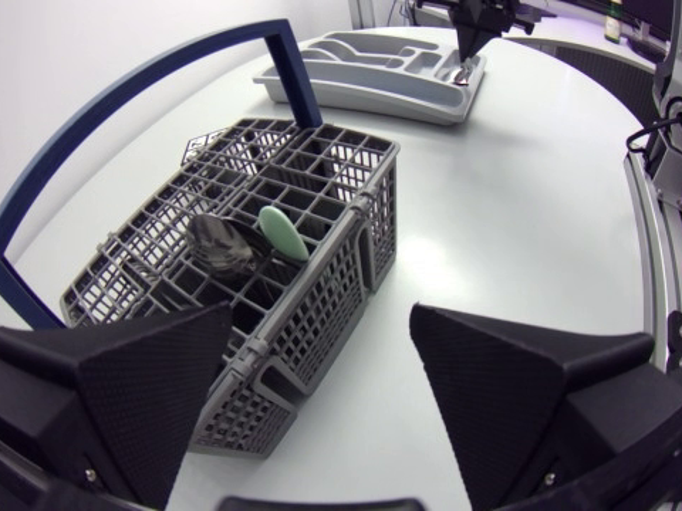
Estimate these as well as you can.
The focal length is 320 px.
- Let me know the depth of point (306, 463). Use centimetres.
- 19.4cm.
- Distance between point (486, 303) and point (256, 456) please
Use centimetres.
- 21.3cm.
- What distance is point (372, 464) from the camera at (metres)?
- 0.189m.
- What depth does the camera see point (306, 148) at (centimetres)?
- 21.2cm.
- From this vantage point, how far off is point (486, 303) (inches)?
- 9.9in.
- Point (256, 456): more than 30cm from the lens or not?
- No.
